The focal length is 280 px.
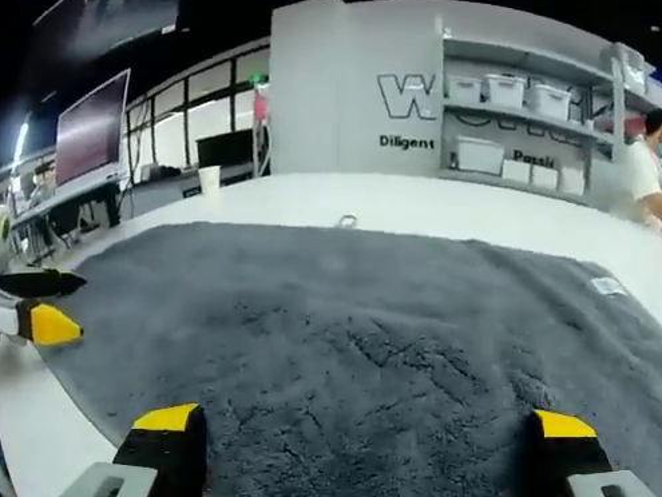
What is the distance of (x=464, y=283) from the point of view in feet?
0.704

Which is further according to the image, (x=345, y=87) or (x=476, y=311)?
(x=345, y=87)

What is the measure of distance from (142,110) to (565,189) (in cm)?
634.4

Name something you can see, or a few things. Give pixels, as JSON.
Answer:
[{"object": "small white tag", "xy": [605, 286]}]

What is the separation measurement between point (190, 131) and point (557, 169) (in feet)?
16.036

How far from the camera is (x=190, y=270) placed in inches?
10.39

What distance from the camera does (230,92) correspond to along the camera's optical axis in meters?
3.437

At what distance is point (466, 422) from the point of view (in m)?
0.097

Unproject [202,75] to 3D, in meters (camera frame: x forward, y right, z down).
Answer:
(3.454, -2.019, -2.733)

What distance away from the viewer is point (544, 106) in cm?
144.3

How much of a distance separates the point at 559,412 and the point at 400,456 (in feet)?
0.284

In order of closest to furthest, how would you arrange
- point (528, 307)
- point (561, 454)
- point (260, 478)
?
point (561, 454) → point (260, 478) → point (528, 307)

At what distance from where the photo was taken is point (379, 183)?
0.809 meters

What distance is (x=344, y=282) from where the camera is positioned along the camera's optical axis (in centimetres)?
22.6

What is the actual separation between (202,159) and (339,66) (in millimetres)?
2293

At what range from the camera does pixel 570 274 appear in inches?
8.59

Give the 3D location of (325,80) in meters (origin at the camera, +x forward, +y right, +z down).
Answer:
(2.484, -0.089, -1.696)

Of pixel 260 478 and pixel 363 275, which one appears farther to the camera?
pixel 363 275
